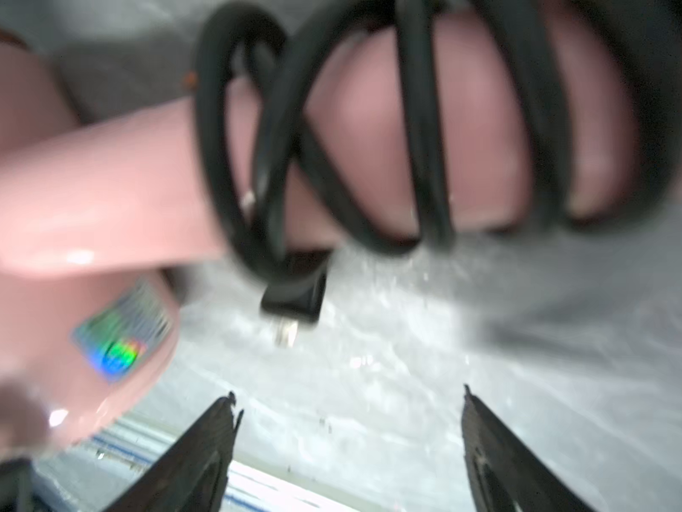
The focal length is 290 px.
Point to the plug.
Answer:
[293, 297]

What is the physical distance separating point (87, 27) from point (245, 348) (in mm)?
135

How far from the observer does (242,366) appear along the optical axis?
162 millimetres

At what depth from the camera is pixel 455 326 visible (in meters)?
0.107

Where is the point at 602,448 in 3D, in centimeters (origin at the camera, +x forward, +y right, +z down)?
(11.5, 10.2, 7.1)

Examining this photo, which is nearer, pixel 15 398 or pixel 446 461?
pixel 15 398

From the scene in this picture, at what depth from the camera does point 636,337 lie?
0.090 meters

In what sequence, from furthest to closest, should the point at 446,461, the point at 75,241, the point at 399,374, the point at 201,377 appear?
1. the point at 201,377
2. the point at 446,461
3. the point at 399,374
4. the point at 75,241

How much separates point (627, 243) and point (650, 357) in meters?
0.041

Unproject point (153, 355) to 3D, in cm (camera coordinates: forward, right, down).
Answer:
(11.0, -7.2, 3.6)

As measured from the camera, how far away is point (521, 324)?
99 mm

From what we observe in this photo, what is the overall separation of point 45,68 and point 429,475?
0.761 feet

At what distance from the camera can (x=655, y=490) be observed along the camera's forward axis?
11.7 cm

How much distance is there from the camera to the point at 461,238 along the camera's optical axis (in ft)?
0.297

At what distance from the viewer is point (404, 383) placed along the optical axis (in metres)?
0.130

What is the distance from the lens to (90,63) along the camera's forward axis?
3.87 inches

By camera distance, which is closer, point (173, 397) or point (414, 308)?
point (414, 308)

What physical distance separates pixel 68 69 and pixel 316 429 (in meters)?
0.193
